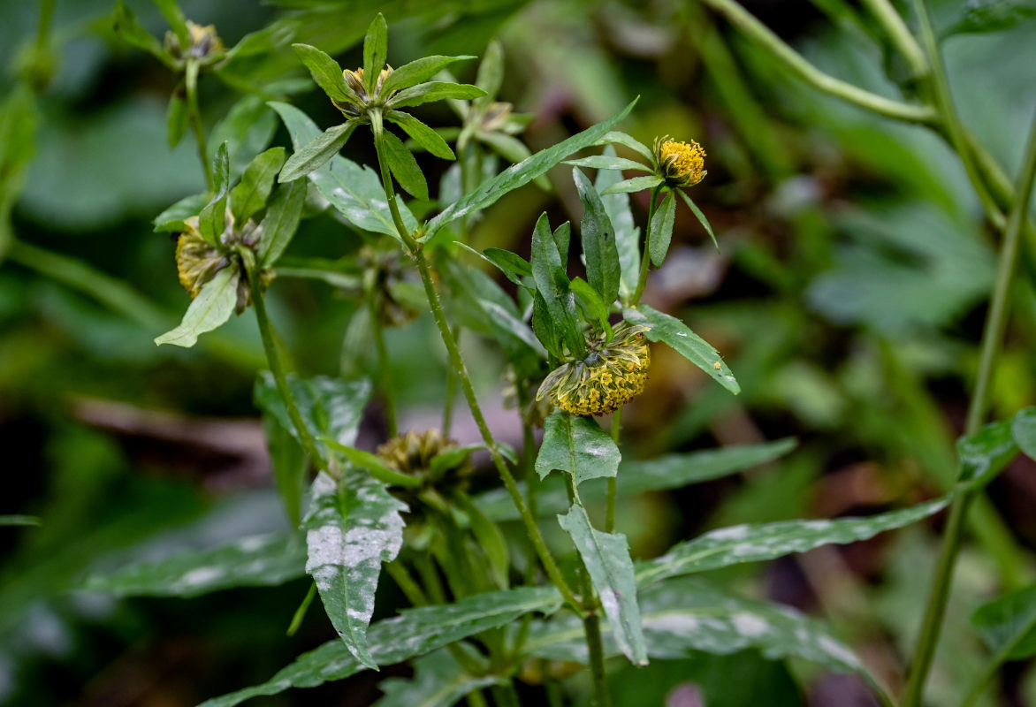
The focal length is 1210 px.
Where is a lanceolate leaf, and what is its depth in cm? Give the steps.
Position in the image: (706, 628)
Opposite edges: (532, 626), (862, 663)
Apparent size = √((862 - 532)² + (663 - 626)²) = 332 px
Real size ≈ 7.5 cm
Depth = focal length × real size / apparent size = 1210 × 7.5 / 332 = 27.3 cm
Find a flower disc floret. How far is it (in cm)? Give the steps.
Position in the image: (601, 374)
Opposite edges: (554, 404), (648, 345)
Apparent size = √((648 - 554)² + (404 - 345)²) = 111 px
Real size ≈ 1.8 cm
Depth = focal length × real size / apparent size = 1210 × 1.8 / 111 = 19.6 cm
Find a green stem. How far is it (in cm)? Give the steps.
Position in the image: (466, 381)
Opposite edges: (371, 116), (578, 612)
Apparent size = √((578 - 371)² + (612 - 116)²) = 537 px
Real size ≈ 9.1 cm
Depth = focal length × real size / apparent size = 1210 × 9.1 / 537 = 20.5 cm
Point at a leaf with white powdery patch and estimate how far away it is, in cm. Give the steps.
Position in the image: (207, 568)
Opposite edges: (79, 587), (305, 554)
Apparent size = √((305 - 79)² + (587 - 554)²) = 228 px
Real size ≈ 5.0 cm
Depth = focal length × real size / apparent size = 1210 × 5.0 / 228 = 26.5 cm
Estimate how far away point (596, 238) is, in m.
0.20
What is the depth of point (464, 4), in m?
0.30
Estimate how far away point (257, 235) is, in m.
0.22
